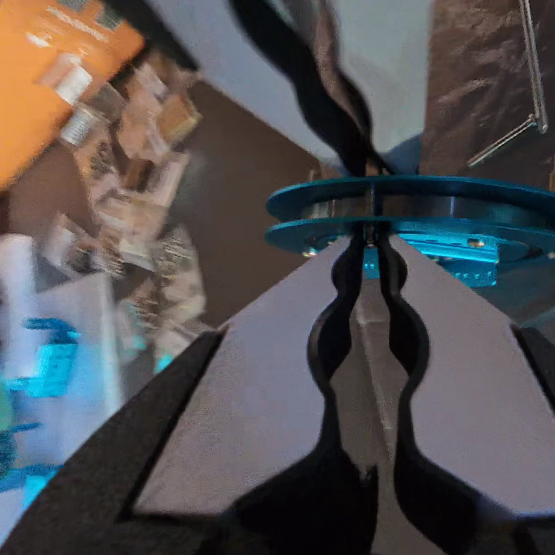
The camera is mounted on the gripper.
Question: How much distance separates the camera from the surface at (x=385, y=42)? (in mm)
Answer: 109mm.

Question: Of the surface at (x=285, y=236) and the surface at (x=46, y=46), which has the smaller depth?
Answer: The surface at (x=285, y=236).

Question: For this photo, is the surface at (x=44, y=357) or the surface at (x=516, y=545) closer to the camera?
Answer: The surface at (x=516, y=545).

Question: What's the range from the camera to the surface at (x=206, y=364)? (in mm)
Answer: 90mm.

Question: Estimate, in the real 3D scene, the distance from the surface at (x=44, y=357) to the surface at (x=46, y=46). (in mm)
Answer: 218mm.

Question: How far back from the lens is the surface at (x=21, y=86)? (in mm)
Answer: 403mm.

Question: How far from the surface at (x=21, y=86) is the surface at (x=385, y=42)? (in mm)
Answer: 367mm.

